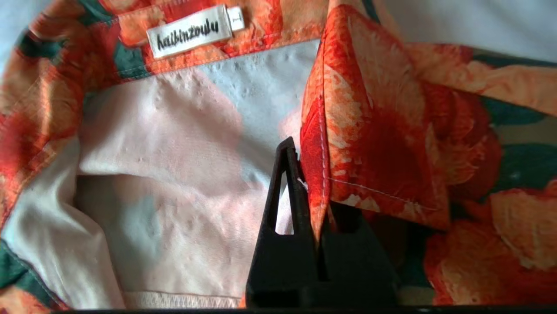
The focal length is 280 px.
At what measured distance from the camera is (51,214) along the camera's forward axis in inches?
5.64

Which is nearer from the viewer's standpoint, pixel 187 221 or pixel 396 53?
pixel 396 53

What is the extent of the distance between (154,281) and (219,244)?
0.042 metres

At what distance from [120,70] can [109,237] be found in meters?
0.098

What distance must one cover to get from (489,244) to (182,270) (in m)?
0.143

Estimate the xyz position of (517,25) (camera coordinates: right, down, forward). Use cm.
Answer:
(11.2, -6.1, 13.1)

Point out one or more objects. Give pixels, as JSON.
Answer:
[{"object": "shirt", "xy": [374, 144]}]

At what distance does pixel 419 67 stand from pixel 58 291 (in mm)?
210

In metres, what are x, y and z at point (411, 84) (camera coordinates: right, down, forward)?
(0.055, -0.030, 0.119)

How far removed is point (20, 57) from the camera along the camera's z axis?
0.149 m

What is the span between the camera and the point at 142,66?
0.167m

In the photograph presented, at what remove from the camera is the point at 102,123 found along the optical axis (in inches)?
6.37

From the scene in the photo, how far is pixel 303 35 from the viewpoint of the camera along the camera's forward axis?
14.8 cm

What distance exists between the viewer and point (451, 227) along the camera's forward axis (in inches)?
4.64

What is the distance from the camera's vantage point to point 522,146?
0.117 metres

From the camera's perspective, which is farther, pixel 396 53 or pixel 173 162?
pixel 173 162

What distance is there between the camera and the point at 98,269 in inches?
5.70
